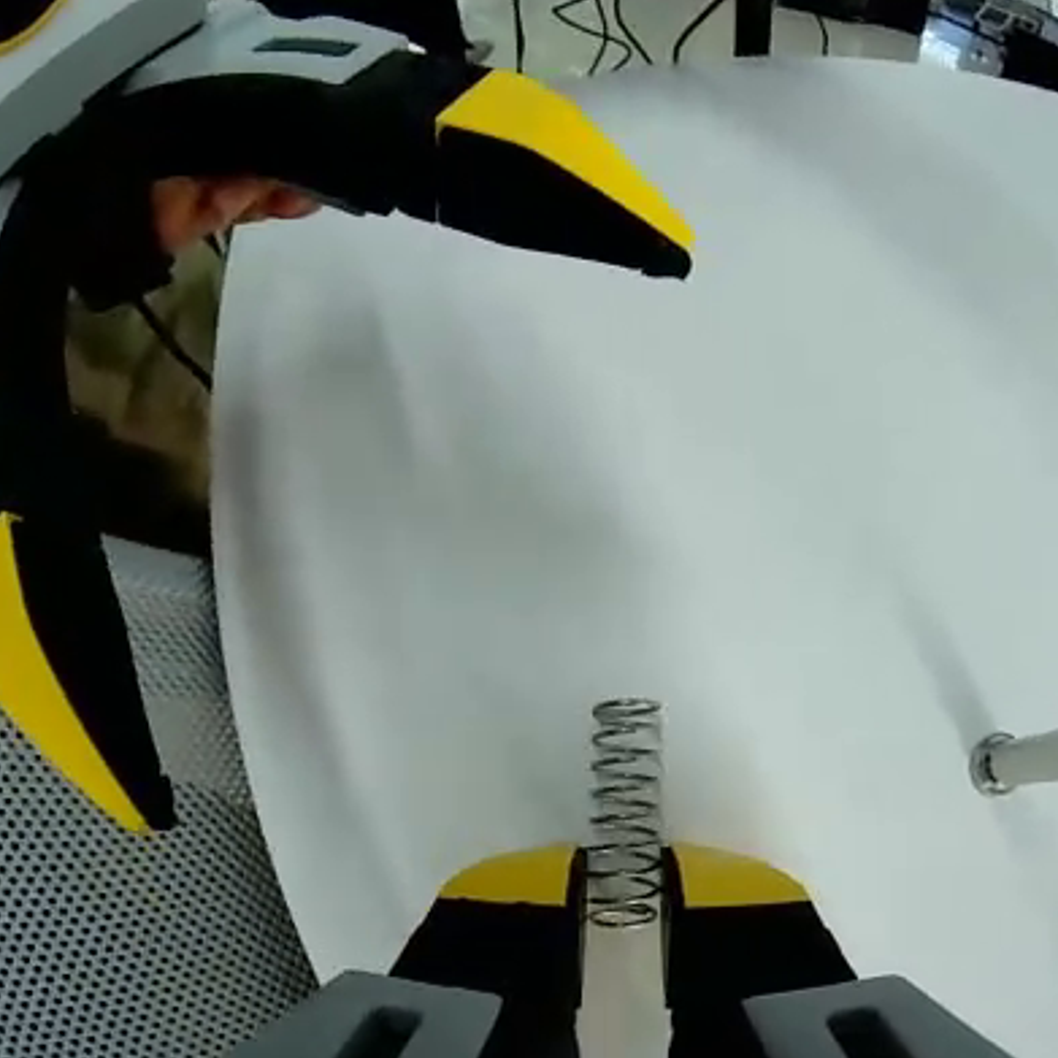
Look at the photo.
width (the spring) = 1.6 cm
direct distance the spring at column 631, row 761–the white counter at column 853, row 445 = 11.1 cm
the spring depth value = 13.1 cm
